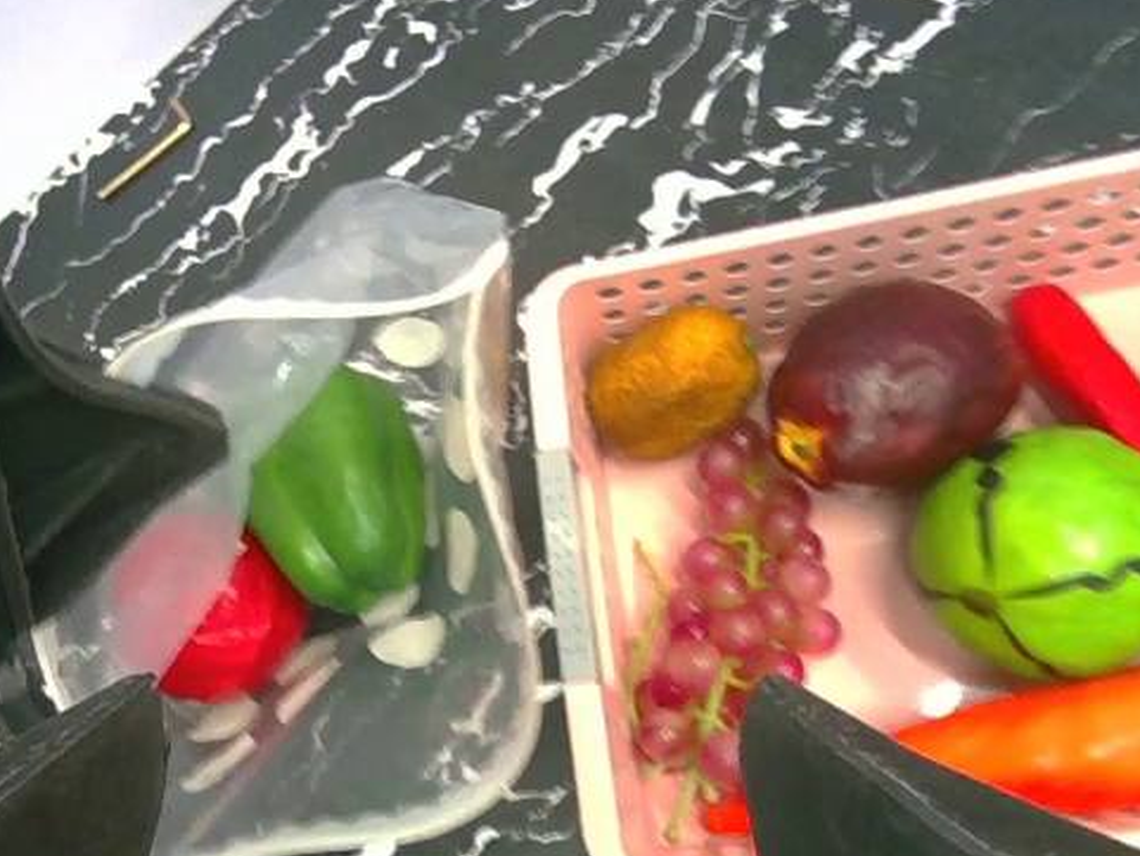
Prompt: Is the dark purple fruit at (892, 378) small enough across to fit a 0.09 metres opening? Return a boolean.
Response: True

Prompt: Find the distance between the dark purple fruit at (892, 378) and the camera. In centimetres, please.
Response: 33.1

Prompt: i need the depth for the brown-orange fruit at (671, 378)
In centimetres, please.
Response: 36.2

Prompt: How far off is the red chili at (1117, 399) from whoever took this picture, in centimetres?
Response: 34.1

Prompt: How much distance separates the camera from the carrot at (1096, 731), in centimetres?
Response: 31.2

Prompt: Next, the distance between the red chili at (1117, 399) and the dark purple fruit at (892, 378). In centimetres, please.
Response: 8.1

